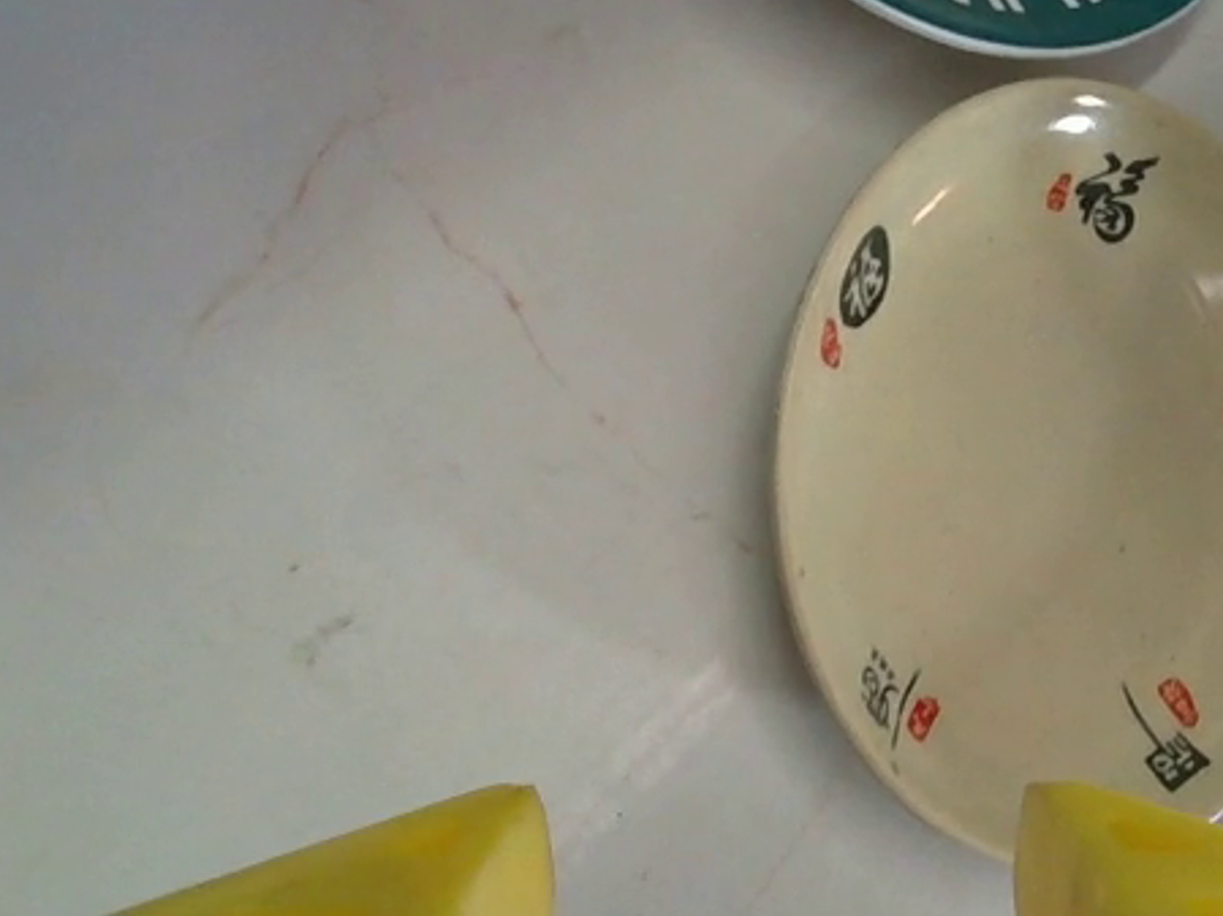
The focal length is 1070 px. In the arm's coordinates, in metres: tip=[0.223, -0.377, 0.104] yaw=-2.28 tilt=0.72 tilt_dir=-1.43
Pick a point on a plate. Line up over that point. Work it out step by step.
Plate: at (1069, 417)
Spot straight below the gripper: (515, 701)
Gap right in the picture ≈ 0.114 m
Gap up in the picture ≈ 0.047 m
Picture right, in the arm's axes = (cos(yaw), sin(yaw)) = (cos(-2.28), sin(-2.28)) = (-0.651, -0.759)
Picture up, in the arm's axes = (-sin(yaw), cos(yaw)) = (0.759, -0.651)
Move = gap right * picture right + gap up * picture up = 0.114 * (-0.651, -0.759) + 0.047 * (0.759, -0.651) = (-0.039, -0.117) m
Goal = tip + move = (0.223, -0.377) + (-0.039, -0.117) = (0.184, -0.494) m
Length of the move = sqrt((-0.039)^2 + (-0.117)^2) = 0.123 m
Lined up to begin with (within 0.02 m)? 0.123 >= 0.02, so no
